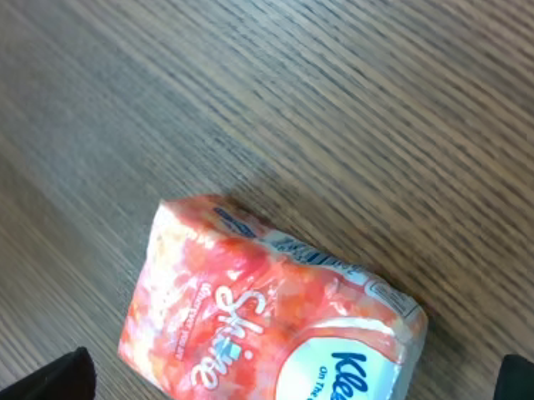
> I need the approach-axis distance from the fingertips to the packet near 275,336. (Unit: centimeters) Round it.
2 cm more.
